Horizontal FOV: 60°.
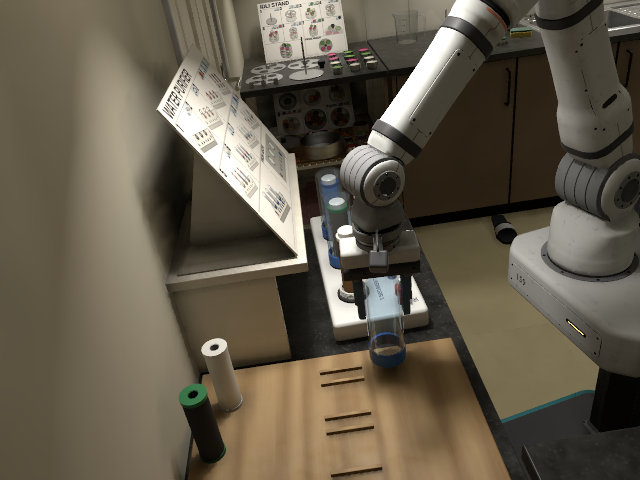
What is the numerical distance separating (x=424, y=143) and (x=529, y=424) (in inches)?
42.18

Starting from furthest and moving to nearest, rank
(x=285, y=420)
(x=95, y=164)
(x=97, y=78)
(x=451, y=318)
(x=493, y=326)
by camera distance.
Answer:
(x=493, y=326) → (x=451, y=318) → (x=285, y=420) → (x=97, y=78) → (x=95, y=164)

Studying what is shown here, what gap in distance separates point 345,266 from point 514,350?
1528mm

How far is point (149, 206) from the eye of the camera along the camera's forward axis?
84.0 centimetres

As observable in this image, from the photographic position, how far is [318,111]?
3.007 meters

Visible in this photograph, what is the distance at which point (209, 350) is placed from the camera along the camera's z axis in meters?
0.813

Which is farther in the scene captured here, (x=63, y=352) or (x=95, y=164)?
(x=95, y=164)

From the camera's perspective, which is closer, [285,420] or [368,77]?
[285,420]

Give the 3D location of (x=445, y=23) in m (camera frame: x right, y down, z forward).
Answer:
(0.157, -0.272, 0.696)

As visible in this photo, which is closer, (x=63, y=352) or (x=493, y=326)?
(x=63, y=352)

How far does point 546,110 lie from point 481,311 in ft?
3.408

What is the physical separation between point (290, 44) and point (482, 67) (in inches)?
37.66

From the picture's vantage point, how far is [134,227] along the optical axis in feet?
2.479

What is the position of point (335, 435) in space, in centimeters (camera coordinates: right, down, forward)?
(2.2, 28.3, 80.3)

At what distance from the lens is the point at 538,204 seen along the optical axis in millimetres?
2923

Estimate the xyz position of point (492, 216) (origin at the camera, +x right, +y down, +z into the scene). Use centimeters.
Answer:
(90.1, -12.3, 289.5)

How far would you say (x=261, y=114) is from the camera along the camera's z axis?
10.313ft

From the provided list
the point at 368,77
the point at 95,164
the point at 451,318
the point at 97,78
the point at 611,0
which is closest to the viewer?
the point at 95,164

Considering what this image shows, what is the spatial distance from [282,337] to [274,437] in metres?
0.177

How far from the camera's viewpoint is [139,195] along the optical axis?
79.9 cm

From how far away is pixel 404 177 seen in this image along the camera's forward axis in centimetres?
72.3

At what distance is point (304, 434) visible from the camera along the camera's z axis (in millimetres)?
811

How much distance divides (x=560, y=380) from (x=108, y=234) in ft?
5.771
